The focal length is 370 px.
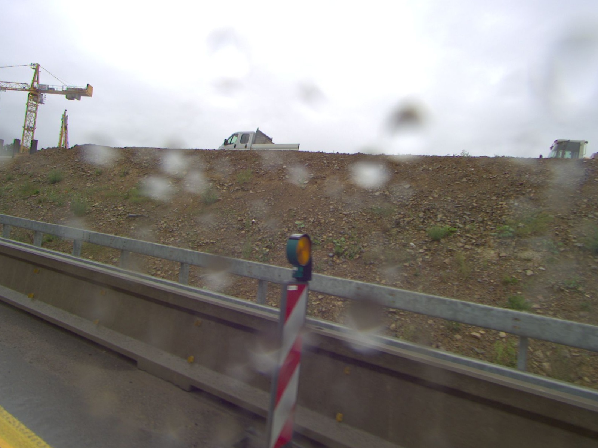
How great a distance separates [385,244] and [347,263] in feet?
4.48

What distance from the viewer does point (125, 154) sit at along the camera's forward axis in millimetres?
20932

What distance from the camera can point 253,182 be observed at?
46.5ft

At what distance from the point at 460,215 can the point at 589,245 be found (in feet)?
9.48

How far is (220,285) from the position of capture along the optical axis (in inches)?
320

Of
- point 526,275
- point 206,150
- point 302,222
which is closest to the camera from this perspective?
point 526,275

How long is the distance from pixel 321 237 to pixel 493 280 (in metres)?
4.15

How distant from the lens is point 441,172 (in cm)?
1233

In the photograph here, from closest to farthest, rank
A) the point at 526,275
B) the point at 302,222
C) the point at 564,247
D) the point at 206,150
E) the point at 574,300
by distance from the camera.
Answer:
the point at 574,300
the point at 526,275
the point at 564,247
the point at 302,222
the point at 206,150

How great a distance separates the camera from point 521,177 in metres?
11.2

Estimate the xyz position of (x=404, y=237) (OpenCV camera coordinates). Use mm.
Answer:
(2679, 336, 9458)

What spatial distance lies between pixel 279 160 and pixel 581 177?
1026cm

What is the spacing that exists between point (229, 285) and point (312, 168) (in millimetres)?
7581

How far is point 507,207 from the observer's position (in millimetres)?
10003

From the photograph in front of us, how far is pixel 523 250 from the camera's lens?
8371 mm

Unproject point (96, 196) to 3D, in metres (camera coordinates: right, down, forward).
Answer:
(-8.48, -1.13, 15.30)

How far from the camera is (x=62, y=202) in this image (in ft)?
47.8

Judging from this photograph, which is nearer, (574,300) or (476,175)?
(574,300)

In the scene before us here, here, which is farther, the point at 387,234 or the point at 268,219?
the point at 268,219

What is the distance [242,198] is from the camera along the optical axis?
13114 millimetres

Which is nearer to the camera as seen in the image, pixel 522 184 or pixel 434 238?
pixel 434 238

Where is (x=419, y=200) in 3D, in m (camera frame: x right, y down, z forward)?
(3.58, -0.66, 11.06)

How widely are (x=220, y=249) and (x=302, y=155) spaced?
7714 mm
